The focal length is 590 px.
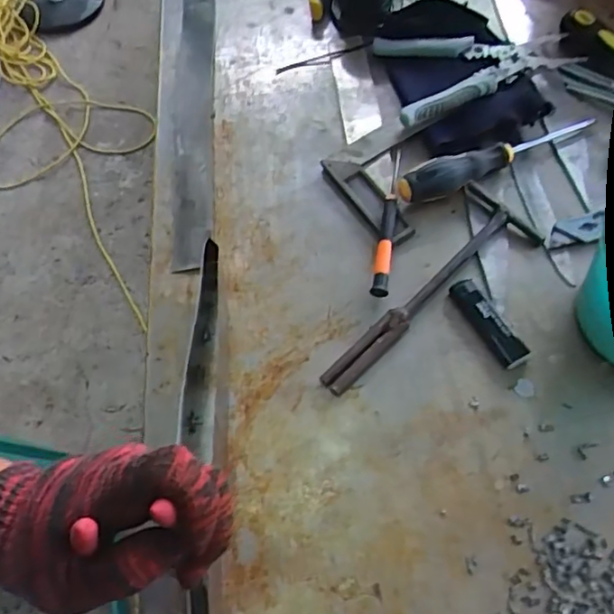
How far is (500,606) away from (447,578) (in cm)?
3.7

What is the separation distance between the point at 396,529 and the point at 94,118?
1.560 m

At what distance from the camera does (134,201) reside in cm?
153.4

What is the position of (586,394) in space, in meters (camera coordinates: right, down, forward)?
(0.212, 0.066, 0.448)

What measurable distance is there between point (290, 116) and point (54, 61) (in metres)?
1.495

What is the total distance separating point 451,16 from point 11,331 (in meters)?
1.214

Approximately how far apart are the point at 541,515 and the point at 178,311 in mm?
322

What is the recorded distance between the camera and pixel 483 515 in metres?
0.411

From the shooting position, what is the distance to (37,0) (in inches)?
75.51

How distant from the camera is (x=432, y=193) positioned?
0.525 m

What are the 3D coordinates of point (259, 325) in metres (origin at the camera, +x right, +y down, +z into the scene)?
(-0.039, 0.015, 0.489)

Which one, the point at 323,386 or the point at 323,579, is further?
the point at 323,386

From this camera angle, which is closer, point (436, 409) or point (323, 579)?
point (323, 579)

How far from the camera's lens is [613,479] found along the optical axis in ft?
1.365

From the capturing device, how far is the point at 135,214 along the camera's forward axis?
1.506 metres

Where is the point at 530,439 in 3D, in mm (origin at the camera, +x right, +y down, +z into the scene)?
(164, 97, 433)

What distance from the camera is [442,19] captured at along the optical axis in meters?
0.611

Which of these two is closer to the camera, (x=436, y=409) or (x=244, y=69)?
(x=436, y=409)

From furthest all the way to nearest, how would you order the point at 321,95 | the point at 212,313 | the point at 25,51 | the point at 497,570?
1. the point at 25,51
2. the point at 321,95
3. the point at 212,313
4. the point at 497,570

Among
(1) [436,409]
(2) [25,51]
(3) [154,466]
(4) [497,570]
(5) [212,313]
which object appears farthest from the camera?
(2) [25,51]

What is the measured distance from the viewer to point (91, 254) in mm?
1462

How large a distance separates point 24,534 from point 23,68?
183.1 cm

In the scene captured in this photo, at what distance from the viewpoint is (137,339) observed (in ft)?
4.359
